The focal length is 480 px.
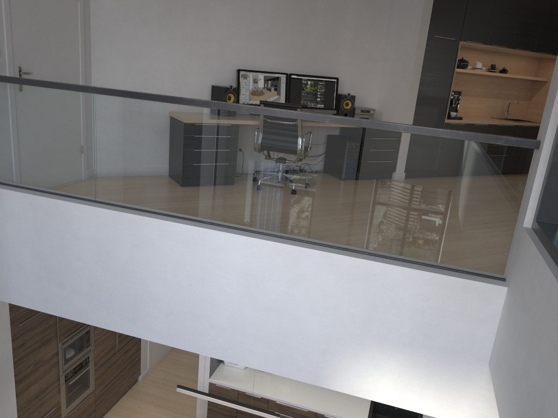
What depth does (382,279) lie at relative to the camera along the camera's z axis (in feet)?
10.5

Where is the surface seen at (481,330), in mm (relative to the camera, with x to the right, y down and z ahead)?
(1300, 776, 3094)

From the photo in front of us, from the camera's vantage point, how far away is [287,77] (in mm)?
5998

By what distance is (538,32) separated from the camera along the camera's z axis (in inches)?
282

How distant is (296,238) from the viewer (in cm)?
342

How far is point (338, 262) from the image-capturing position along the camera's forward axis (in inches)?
129

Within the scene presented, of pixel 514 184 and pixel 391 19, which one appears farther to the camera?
pixel 391 19

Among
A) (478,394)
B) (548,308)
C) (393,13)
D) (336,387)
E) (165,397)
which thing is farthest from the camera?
(165,397)

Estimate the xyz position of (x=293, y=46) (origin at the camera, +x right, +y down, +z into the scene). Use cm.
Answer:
(19, -203, 602)

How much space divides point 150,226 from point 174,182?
382 mm

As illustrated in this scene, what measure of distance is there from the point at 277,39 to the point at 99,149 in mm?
3031

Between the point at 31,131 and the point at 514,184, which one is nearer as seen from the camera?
the point at 514,184

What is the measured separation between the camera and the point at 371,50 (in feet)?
21.6

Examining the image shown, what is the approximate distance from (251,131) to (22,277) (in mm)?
2446

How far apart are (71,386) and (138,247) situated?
25.6 ft

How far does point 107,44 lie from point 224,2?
1397mm

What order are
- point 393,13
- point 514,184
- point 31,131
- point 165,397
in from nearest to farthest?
1. point 514,184
2. point 31,131
3. point 393,13
4. point 165,397

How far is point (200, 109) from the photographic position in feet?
11.1

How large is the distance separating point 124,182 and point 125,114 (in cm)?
52

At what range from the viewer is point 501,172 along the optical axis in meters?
2.92

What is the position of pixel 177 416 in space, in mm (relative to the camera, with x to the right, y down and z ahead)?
(-1392, 2840, 6619)

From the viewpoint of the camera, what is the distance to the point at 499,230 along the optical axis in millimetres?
3007

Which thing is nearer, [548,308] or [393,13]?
[548,308]
